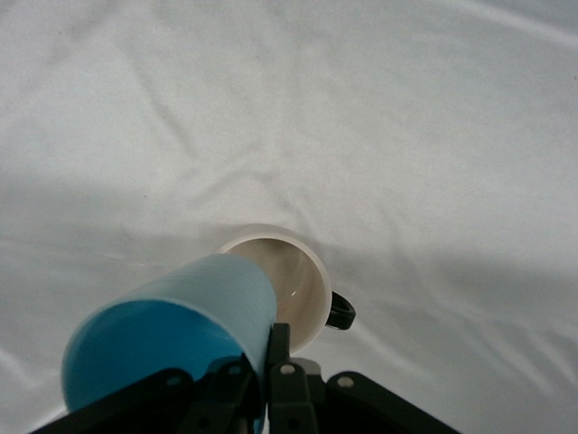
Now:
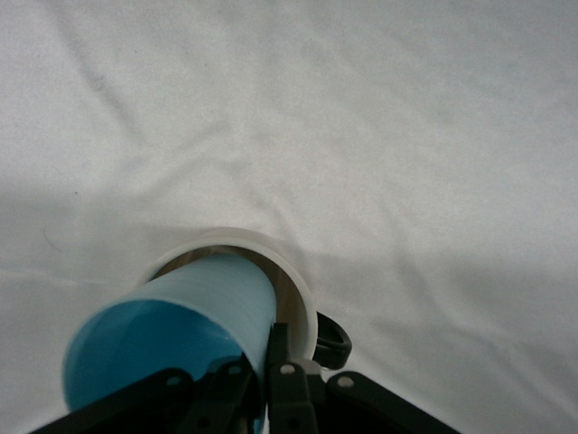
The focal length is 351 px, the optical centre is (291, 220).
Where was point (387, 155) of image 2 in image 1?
[386, 168]
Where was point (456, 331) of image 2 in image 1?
[439, 308]
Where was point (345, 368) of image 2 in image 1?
[350, 330]
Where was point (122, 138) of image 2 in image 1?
[181, 154]
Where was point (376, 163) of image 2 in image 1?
[377, 174]
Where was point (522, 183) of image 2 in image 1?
[494, 191]
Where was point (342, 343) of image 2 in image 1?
[348, 310]
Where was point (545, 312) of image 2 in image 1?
[510, 294]
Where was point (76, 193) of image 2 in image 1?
[145, 196]
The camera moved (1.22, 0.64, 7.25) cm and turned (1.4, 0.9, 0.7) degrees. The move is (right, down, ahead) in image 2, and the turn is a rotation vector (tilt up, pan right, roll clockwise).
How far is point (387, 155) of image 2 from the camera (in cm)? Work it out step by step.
In image 1: (386, 168)
Lens distortion: small
Corrected for the turn = (386, 168) rotated by (-1.4, -0.9, -0.7) degrees = (379, 176)
Shift in y = 176 − 155 = 21 px
Pixels from centre = 176 − 220 = -44 px
Depth = (focal length × move down − pixels from centre × move ahead) / shift = (351 × 0.64 − (-44) × 7.25) / 21 = (224.64 − (-319)) / 21 = 543.64 / 21 = 25.9 cm
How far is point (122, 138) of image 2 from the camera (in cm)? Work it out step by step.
In image 1: (181, 154)
Lens distortion: small
Corrected for the turn = (181, 154) rotated by (-1.4, -0.9, -0.7) degrees = (175, 164)
Shift in x = 175 − 122 = 53 px
Pixels from centre = 175 − 291 = -116 px
Depth = (focal length × move right − pixels from centre × move ahead) / shift = (351 × 1.22 − (-116) × 7.25) / 53 = (428.22 − (-841)) / 53 = 1269.22 / 53 = 23.9 cm
